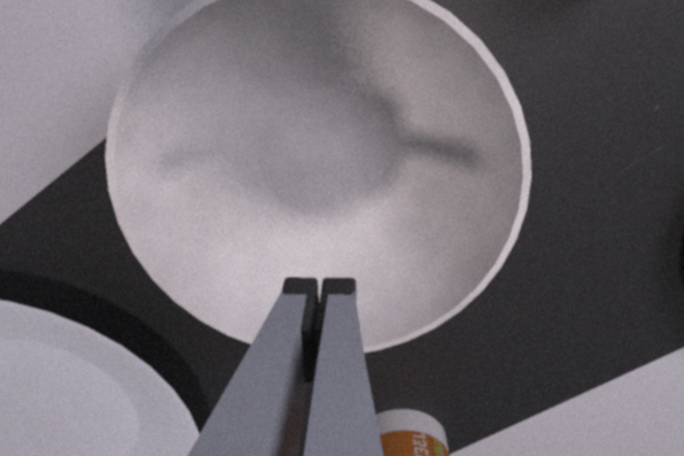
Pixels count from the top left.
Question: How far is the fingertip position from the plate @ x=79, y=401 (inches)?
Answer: Distance is 10 inches.

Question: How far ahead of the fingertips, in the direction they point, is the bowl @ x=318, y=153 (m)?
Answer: About 0.11 metres along the axis.

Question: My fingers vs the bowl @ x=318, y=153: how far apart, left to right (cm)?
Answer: Probably 1 centimetre to the left.

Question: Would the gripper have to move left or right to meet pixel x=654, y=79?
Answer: Right, no doubt.

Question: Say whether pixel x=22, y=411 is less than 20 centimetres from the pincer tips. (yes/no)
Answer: No.

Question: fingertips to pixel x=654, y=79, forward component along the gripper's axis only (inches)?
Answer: 5 inches forward.

